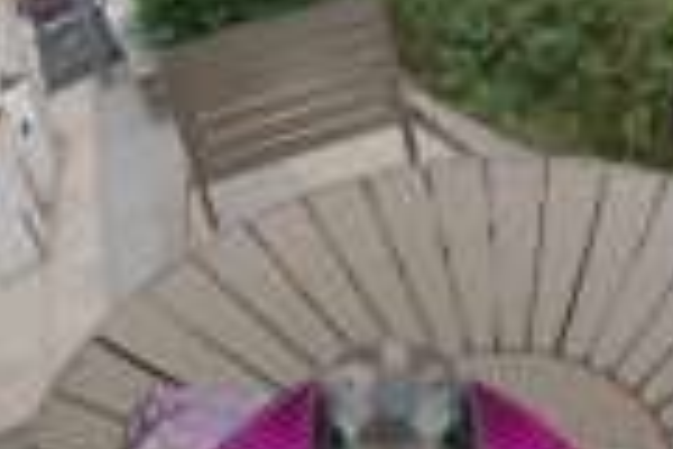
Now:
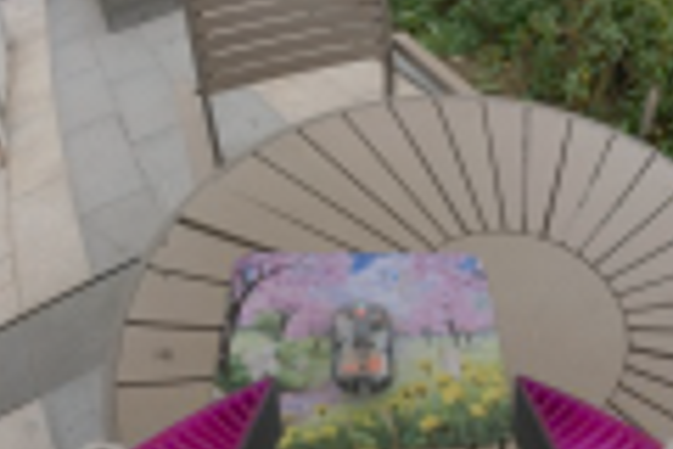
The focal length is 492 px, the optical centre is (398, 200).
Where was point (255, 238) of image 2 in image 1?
[164, 367]
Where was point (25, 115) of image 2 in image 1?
[69, 210]
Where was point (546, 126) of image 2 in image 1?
[573, 183]
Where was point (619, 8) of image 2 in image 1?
[670, 35]
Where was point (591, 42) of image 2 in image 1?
[647, 77]
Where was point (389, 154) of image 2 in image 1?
[352, 247]
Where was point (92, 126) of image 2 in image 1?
[132, 221]
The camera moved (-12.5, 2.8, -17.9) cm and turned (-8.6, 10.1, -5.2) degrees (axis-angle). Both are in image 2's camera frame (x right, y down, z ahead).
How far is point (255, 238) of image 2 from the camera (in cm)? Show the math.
Same point in image 1: (164, 367)
Lens distortion: too large to triangulate
Depth ≈ 54.5 cm
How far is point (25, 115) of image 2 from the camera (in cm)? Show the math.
Same point in image 1: (69, 210)
Lens distortion: too large to triangulate
Depth ≈ 197.3 cm
